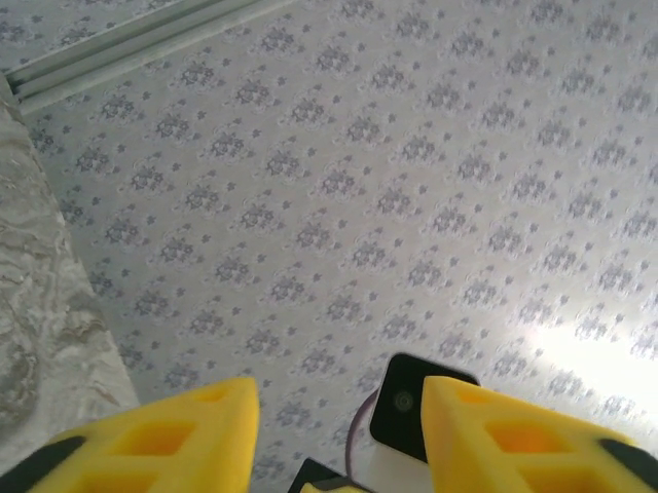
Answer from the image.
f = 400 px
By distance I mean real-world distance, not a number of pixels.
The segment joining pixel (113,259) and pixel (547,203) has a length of 25.0 inches.
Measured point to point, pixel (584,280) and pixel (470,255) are 6.7 inches apart.
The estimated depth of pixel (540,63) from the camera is 23.2 inches.
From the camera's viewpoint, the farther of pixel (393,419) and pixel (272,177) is pixel (272,177).
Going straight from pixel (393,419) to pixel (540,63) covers 24.5 inches.
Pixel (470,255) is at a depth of 22.9 inches.
